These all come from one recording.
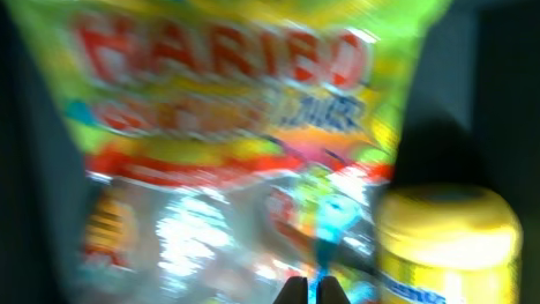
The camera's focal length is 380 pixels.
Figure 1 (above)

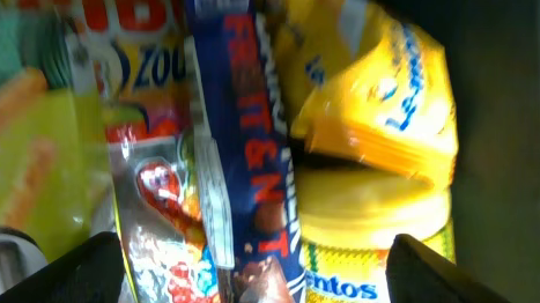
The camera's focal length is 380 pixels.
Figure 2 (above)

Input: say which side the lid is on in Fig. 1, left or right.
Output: Right.
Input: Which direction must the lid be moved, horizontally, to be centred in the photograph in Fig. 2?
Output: Left.
